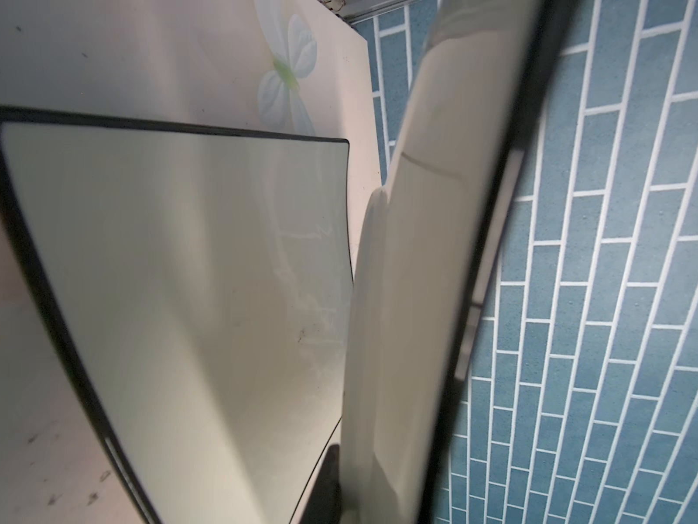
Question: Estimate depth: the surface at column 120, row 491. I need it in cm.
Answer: Roughly 10.9 cm from the viewpoint.

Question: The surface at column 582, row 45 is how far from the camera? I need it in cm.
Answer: The surface at column 582, row 45 sits about 34.6 cm away.

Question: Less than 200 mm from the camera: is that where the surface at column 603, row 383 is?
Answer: no

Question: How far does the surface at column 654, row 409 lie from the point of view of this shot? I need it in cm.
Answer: Its depth is about 44.2 cm.

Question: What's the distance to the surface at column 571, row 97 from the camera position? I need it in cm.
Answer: That's 36.3 cm.

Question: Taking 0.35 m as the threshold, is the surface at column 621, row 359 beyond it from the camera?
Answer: yes

